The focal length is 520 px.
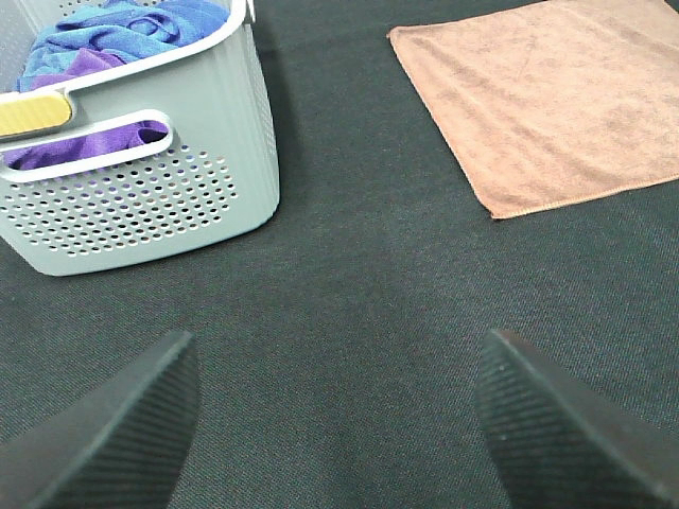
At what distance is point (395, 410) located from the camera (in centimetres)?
36.4

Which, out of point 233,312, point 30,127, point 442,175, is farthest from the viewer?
point 442,175

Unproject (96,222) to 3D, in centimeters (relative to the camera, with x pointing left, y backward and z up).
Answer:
(19.3, -42.1, 0.7)

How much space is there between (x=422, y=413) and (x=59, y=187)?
1.006 ft

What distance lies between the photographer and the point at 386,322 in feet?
1.339

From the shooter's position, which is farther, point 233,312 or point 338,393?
point 233,312

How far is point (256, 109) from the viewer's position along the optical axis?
1.336 feet

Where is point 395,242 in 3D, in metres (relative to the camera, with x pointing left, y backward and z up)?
(-0.051, -0.458, -0.010)

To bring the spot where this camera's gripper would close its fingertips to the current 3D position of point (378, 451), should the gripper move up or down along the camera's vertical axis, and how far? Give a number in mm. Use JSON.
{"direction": "down", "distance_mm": 114}

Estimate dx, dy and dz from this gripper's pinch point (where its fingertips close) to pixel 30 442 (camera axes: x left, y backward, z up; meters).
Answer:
(0.043, 0.047, 0.002)

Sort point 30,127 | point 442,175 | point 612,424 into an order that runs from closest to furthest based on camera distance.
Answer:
point 612,424, point 30,127, point 442,175

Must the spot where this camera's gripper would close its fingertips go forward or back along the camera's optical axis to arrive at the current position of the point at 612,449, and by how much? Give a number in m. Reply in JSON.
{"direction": "back", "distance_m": 0.048}

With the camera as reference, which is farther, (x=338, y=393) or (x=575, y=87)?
(x=575, y=87)

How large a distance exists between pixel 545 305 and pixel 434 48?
0.371 meters

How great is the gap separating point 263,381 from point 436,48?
17.88 inches

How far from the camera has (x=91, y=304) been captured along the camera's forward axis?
1.482 ft

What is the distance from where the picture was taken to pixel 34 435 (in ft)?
0.249

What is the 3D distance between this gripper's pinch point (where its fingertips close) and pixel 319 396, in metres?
0.270

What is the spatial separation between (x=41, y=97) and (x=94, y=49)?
0.266 m

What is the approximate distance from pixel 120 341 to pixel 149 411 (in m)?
0.367

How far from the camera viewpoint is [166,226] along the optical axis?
1.446ft

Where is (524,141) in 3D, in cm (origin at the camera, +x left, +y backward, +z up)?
(-18.5, -52.1, 8.9)

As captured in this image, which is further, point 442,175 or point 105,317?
point 442,175

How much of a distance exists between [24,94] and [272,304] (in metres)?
0.227

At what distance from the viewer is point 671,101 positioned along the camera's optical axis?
532 millimetres

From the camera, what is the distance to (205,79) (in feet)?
1.145

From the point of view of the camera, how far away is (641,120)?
0.520 meters
